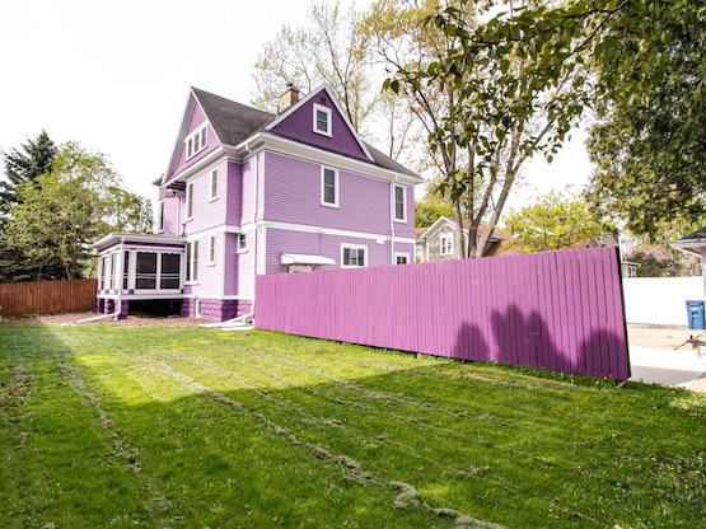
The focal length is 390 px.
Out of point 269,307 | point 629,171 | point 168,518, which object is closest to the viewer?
point 168,518

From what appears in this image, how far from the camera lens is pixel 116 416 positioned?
444 centimetres

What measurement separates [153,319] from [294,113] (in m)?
10.2

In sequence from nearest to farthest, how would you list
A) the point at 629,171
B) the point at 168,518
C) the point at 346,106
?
the point at 168,518 → the point at 629,171 → the point at 346,106

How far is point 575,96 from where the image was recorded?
10.0 ft

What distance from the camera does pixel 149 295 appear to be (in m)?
16.9

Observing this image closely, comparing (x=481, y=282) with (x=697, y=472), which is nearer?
(x=697, y=472)

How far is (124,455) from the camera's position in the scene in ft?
11.2

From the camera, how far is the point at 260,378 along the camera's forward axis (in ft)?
20.6

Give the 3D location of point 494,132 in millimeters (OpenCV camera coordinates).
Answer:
(1038, -970, 2886)

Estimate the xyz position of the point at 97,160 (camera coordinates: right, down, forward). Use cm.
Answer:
(-1557, -630, 2333)

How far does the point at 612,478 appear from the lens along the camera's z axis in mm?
3058

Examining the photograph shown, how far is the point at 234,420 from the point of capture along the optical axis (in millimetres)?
4311

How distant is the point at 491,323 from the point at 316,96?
42.5 ft

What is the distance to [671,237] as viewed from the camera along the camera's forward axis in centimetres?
1379

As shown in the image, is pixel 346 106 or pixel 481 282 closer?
pixel 481 282

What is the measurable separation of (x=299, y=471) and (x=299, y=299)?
8423mm

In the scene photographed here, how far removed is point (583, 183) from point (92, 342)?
13992 mm

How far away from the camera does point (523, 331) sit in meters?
6.84

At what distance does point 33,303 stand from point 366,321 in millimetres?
19198

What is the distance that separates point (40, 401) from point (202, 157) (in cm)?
1361

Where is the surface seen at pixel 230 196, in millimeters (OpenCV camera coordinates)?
(-4855, -2693, 15301)

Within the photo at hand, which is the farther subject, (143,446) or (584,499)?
(143,446)
